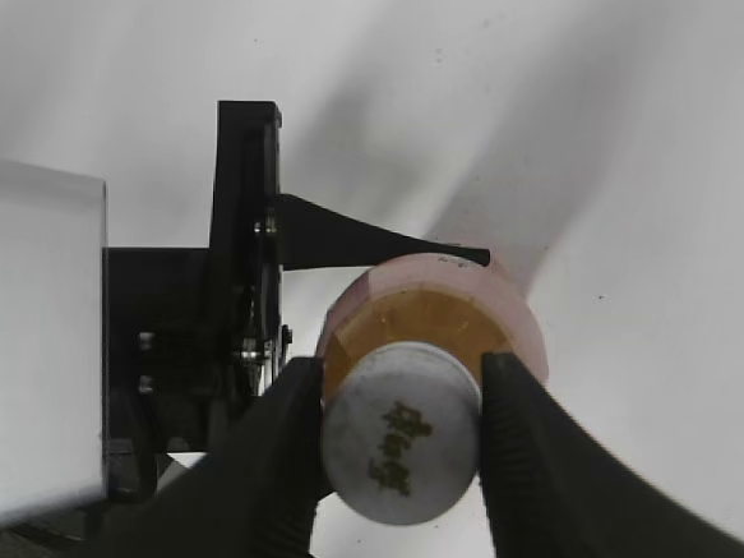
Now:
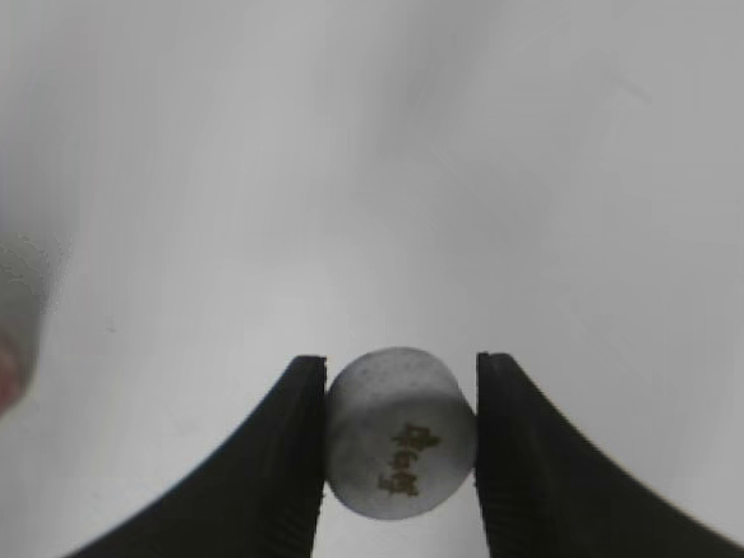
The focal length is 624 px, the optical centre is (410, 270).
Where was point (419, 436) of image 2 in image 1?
moved
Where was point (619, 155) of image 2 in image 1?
out of view
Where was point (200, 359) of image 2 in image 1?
[673, 339]
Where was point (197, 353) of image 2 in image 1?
[671, 332]
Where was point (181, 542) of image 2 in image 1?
on the gripper
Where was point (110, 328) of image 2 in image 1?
[589, 286]
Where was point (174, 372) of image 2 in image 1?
[642, 345]
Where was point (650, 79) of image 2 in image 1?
out of view
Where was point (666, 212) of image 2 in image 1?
out of view
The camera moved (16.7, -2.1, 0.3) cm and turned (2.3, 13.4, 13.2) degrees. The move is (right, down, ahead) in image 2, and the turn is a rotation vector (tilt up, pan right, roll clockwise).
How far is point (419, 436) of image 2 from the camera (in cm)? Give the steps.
Same point in image 1: it moved, so can't triangulate
Estimated depth: about 10.8 cm
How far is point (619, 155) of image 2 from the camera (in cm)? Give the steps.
Same point in image 1: out of view, so can't triangulate
Estimated depth: about 33.3 cm
